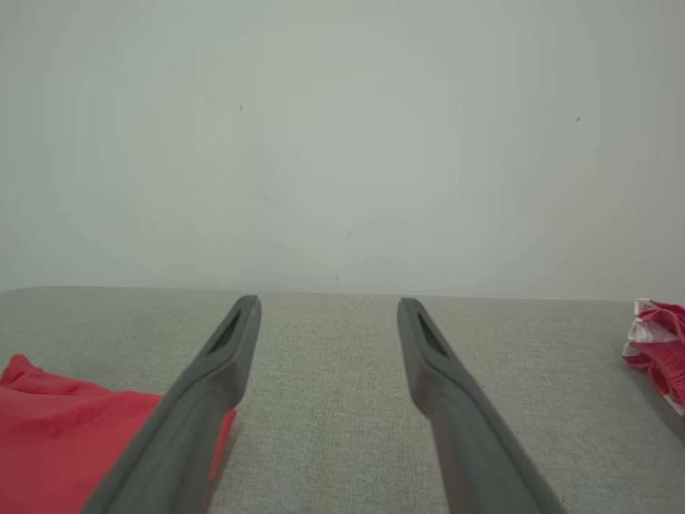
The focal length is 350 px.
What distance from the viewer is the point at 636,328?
0.857ft

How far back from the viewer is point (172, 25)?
2.091 ft

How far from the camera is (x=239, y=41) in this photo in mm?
627

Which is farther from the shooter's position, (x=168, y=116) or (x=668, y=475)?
(x=168, y=116)

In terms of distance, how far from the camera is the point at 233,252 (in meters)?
0.751

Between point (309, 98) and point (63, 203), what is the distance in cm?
62.6

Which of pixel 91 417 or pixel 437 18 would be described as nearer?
pixel 91 417

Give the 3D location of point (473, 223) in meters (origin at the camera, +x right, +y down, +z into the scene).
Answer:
(0.233, -0.060, 0.642)

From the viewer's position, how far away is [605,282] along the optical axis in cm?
63.4

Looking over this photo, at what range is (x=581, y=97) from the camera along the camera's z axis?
0.558 metres

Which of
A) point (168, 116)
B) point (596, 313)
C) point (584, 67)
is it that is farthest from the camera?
point (168, 116)

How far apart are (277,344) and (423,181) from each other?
1.385 ft

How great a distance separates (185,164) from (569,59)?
685 millimetres

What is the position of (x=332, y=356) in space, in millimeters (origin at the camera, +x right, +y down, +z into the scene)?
(-9, 91, 314)

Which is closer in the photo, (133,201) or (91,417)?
(91,417)

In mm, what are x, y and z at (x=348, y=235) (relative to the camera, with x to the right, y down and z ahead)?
(10, -41, 692)

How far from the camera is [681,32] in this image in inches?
20.03

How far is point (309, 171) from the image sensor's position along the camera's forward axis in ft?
2.196

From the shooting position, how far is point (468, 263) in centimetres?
66.8

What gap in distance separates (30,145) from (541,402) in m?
1.040

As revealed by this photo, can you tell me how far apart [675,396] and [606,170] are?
1.533 ft

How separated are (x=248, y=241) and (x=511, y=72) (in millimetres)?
550

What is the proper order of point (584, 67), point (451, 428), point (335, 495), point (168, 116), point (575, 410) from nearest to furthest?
point (451, 428) → point (335, 495) → point (575, 410) → point (584, 67) → point (168, 116)
